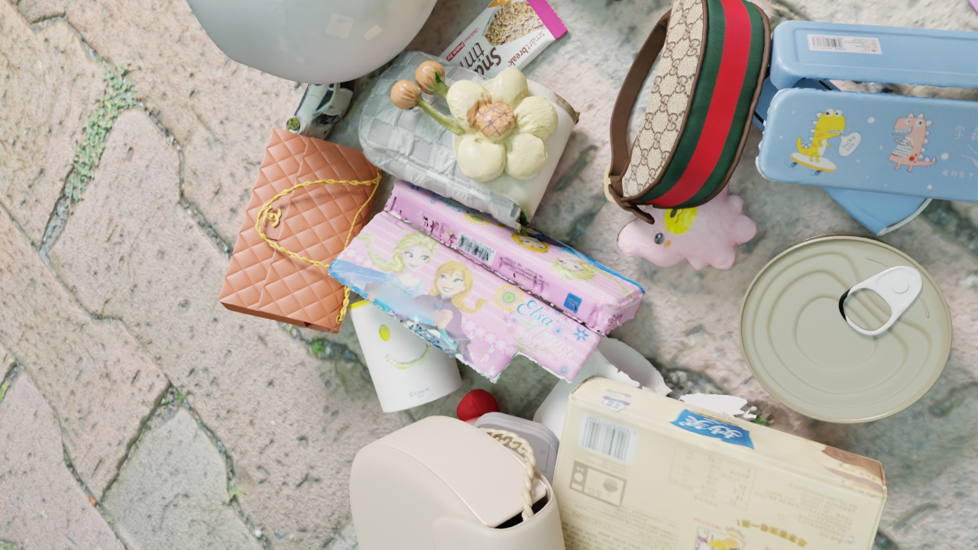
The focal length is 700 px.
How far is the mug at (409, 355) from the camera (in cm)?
66.4
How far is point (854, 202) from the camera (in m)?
0.469
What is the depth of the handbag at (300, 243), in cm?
65.5
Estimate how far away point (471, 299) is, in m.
0.543
